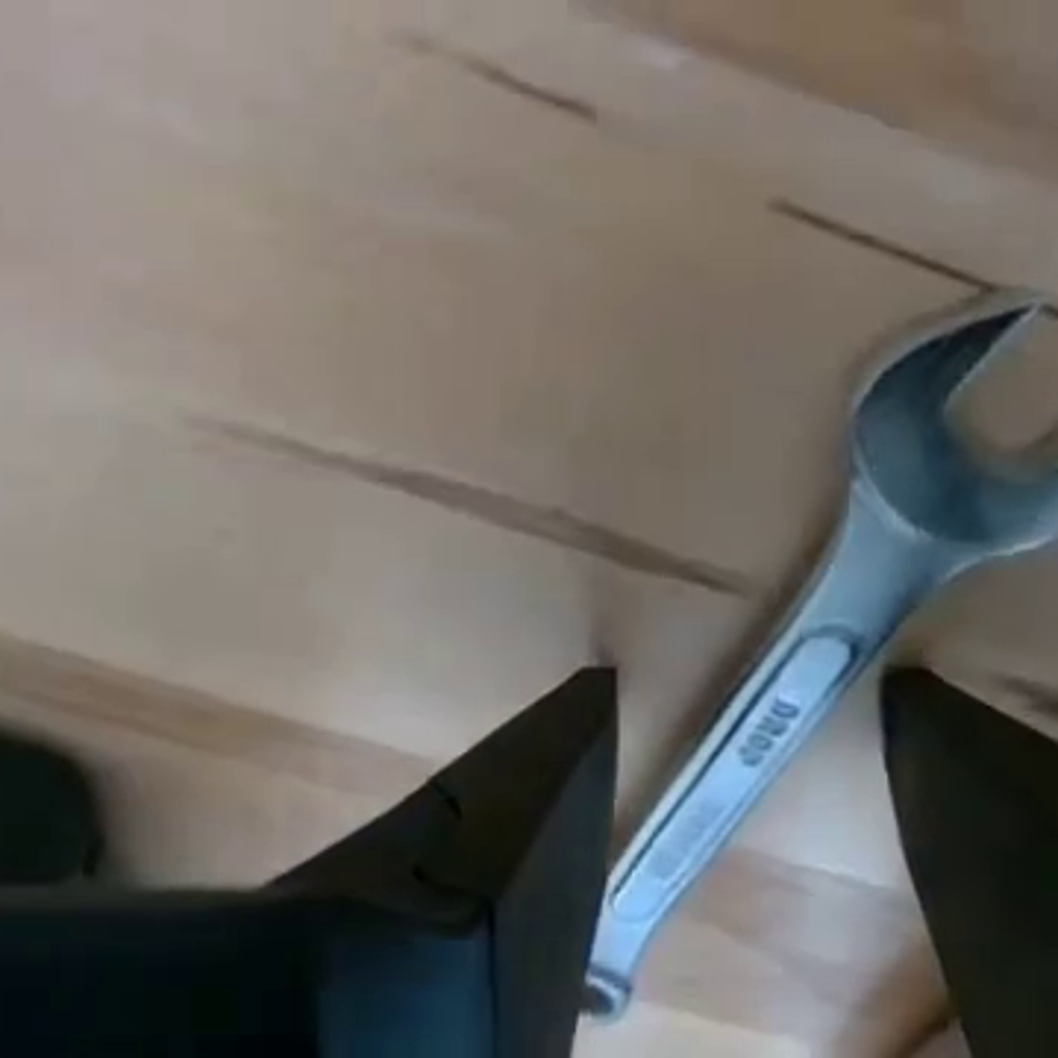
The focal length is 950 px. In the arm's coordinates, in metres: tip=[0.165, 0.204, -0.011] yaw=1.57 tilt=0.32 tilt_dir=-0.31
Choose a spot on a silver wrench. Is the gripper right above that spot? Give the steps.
Silver wrench: at (853, 624)
Spot straight below the gripper: (756, 695)
Gap right in the image ≈ 0.008 m
Gap up in the image ≈ 0.019 m
Image right, in the arm's axes = (cos(yaw), sin(yaw)) = (cos(1.57), sin(1.57)) = (0.001, 1.000)
Image up, in the arm's axes = (-sin(yaw), cos(yaw)) = (-1.000, 0.001)
Move = gap right × image right + gap up × image up = 0.008 × (0.001, 1.000) + 0.019 × (-1.000, 0.001) = (-0.019, 0.008) m
Target = tip + move = (0.165, 0.204) + (-0.019, 0.008) = (0.146, 0.212) m
Length of the move = √((-0.019)² + 0.008²) = 0.021 m
Lined up (within 0.02 m)? 0.021 ≥ 0.02, so no
